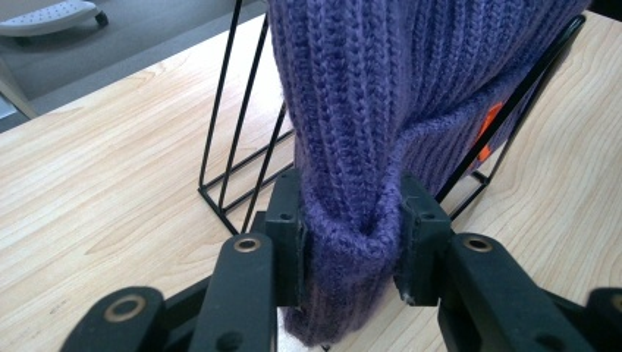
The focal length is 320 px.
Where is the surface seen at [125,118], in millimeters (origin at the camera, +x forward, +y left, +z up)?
(321, 188, 59)

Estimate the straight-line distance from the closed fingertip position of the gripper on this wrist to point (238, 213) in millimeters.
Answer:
160

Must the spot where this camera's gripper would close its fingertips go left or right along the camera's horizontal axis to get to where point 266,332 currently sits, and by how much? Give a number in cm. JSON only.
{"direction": "left", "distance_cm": 1.6}

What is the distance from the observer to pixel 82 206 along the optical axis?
26.2 centimetres

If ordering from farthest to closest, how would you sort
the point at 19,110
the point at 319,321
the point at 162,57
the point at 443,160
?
the point at 162,57
the point at 19,110
the point at 443,160
the point at 319,321

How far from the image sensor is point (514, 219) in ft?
0.831

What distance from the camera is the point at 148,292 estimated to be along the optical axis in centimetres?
6.0

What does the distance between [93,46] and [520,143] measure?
166.4 cm

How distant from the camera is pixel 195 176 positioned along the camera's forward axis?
0.278m

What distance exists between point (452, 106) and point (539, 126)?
0.283 m

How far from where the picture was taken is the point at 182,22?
1483 millimetres

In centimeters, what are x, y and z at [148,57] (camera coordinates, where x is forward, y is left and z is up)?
(132.9, 68.3, 49.7)

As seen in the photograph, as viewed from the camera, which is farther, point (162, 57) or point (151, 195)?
point (162, 57)

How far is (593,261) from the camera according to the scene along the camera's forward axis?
232 mm

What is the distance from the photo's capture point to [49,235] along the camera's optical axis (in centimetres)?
24.6

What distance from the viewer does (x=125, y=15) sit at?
1520 mm

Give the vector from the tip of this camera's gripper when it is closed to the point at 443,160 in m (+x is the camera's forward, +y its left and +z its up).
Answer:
(0.003, -0.039, 0.013)

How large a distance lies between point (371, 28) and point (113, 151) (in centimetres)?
30.4

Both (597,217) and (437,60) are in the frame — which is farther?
(597,217)

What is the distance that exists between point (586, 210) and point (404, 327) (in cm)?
18.4

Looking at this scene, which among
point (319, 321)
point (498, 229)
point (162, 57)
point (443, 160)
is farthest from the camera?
point (162, 57)

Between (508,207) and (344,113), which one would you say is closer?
(344,113)

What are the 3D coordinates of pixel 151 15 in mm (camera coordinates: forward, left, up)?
(1521, 768, 775)

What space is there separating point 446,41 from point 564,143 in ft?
0.976

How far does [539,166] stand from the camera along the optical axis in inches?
11.14

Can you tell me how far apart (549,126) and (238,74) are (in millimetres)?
328

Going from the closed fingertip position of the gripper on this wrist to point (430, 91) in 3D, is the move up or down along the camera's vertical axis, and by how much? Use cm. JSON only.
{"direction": "up", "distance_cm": 3.1}
